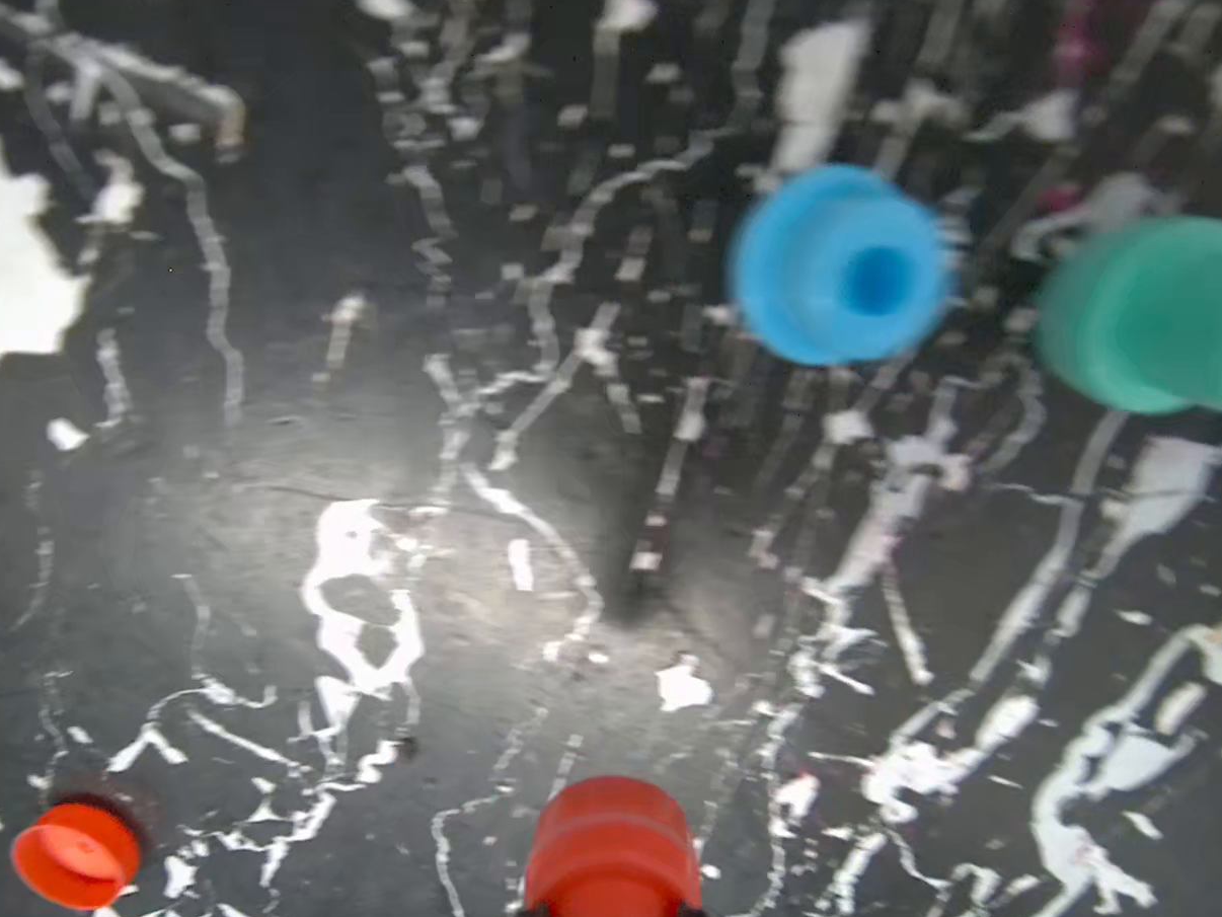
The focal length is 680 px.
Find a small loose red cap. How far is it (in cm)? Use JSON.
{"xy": [75, 856], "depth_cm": 17.1}
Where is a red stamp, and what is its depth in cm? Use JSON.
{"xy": [612, 888], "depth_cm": 8.7}
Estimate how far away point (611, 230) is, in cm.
11.5
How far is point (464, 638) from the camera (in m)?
0.147
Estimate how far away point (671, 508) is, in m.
0.134
